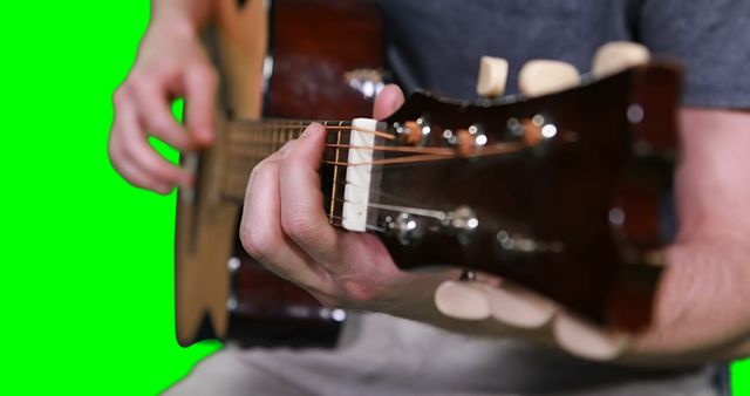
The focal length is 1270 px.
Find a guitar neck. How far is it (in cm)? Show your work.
Location: (260, 147)
Edges: (226, 165), (350, 121)
Size in pixels = sqrt((350 - 226)^2 + (165 - 121)^2) = 132 px
Real size ≈ 7.4 cm
Depth = focal length * real size / size in pixels = 1270 * 7.4 / 132 = 71.2 cm
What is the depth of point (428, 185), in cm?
42.6
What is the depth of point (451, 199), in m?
0.417
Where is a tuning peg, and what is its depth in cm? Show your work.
Location: (546, 77)
Edges: (518, 80), (578, 74)
Size in pixels = sqrt((578 - 518)^2 + (80 - 74)^2) = 60 px
Real size ≈ 1.8 cm
Depth = focal length * real size / size in pixels = 1270 * 1.8 / 60 = 38.1 cm
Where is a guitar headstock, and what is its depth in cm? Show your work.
Location: (539, 184)
Edges: (340, 198), (670, 184)
Size in pixels = sqrt((670 - 340)^2 + (198 - 184)^2) = 330 px
Real size ≈ 9.8 cm
Depth = focal length * real size / size in pixels = 1270 * 9.8 / 330 = 37.7 cm
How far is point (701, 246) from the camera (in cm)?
50.6
